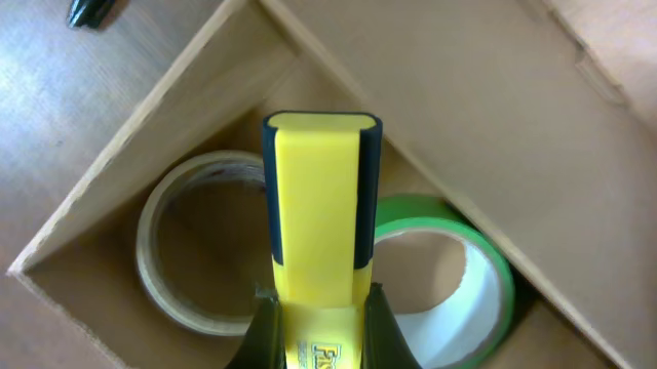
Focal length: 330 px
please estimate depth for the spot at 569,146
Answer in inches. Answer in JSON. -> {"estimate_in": 5.4}
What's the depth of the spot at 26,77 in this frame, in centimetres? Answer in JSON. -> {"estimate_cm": 21.0}
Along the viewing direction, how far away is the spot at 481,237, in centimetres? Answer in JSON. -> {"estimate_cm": 15.3}
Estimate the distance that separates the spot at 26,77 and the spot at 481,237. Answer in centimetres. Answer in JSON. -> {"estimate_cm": 28.4}
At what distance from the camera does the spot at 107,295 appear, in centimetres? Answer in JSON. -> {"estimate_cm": 13.8}
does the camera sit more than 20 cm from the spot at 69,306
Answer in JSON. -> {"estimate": false}
